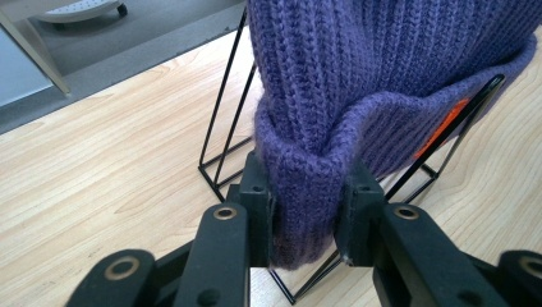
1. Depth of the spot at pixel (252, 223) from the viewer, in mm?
76 millimetres.
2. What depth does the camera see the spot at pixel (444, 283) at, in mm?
48 millimetres.
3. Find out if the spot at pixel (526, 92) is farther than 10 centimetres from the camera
Yes.
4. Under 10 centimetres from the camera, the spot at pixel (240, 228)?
Yes.
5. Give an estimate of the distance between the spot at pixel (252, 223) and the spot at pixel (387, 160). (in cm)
6.7 centimetres.
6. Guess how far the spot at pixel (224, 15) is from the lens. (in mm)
1517 millimetres.
